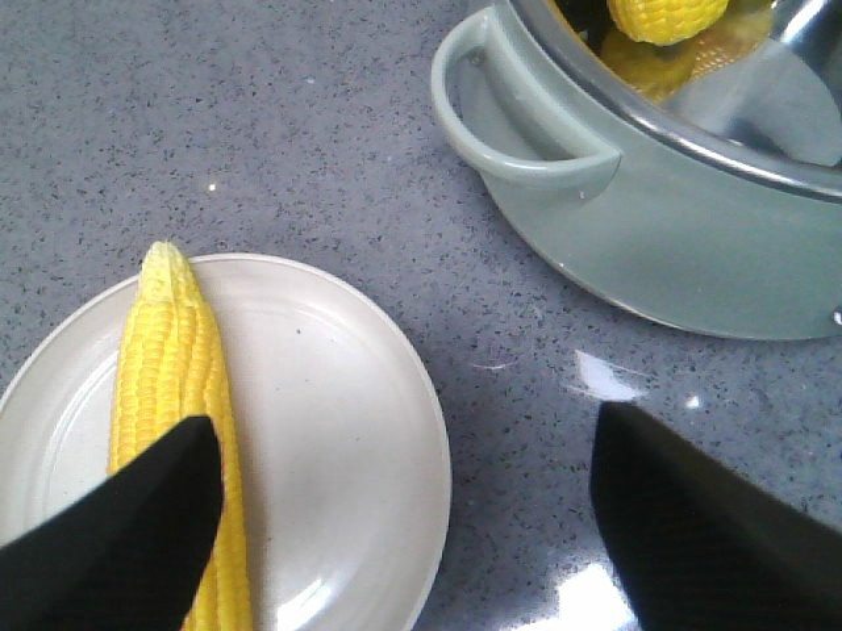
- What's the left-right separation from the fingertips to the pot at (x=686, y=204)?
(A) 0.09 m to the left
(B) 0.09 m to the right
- (B) 0.09 m to the right
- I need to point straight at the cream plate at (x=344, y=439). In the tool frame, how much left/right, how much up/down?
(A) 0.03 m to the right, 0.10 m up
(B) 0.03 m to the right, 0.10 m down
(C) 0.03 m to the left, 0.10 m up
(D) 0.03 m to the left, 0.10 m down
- (D) 0.03 m to the left, 0.10 m down
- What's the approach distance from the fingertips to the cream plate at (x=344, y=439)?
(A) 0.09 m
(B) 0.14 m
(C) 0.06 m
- (B) 0.14 m
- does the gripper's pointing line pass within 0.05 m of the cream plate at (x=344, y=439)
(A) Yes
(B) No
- (B) No
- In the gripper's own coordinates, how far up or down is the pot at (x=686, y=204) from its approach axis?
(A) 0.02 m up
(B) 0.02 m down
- (A) 0.02 m up
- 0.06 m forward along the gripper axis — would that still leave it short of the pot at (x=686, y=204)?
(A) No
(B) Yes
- (B) Yes
